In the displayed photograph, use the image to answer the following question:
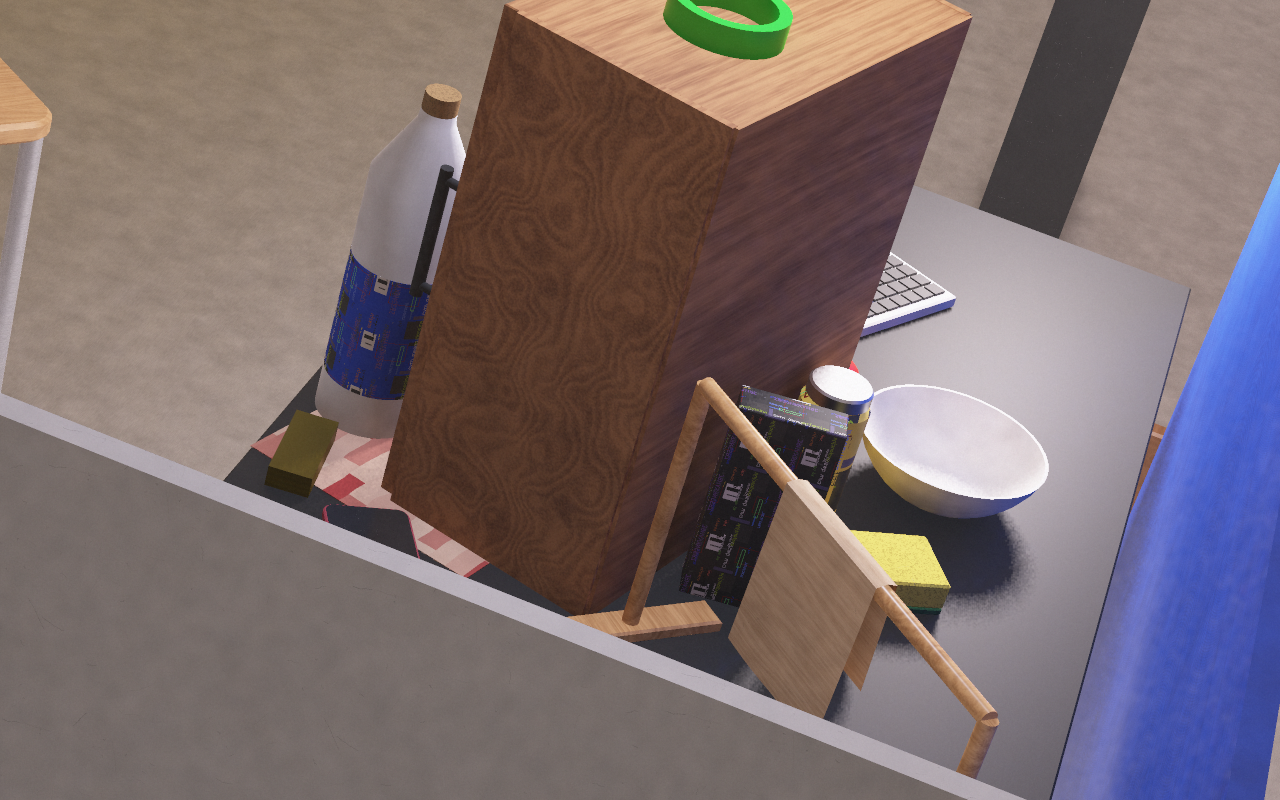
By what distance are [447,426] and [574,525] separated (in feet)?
0.44

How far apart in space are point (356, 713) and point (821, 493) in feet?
2.38

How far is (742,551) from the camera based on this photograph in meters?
2.32

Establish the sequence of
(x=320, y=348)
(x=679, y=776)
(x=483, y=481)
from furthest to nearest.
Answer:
(x=320, y=348), (x=483, y=481), (x=679, y=776)

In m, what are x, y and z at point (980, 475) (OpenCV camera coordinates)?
(0.312, 0.069, 2.612)

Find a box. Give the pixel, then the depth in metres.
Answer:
(754, 492), 2.292 metres

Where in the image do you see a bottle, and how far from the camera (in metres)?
[387,272], 2.334 metres

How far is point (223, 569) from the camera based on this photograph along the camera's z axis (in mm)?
1617

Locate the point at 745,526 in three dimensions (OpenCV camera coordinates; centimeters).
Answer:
(8.5, 10.3, 230.9)

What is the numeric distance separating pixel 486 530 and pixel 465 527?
0.069ft

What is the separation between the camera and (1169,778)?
1.81 metres

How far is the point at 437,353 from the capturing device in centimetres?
226.9

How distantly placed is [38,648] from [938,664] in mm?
608

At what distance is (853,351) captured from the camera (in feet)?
8.23

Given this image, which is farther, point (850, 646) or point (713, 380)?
point (713, 380)

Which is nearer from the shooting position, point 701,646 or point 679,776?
point 679,776

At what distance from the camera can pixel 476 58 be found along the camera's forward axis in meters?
5.11

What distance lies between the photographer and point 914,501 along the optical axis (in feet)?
8.27

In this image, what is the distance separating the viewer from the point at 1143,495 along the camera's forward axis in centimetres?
311.9
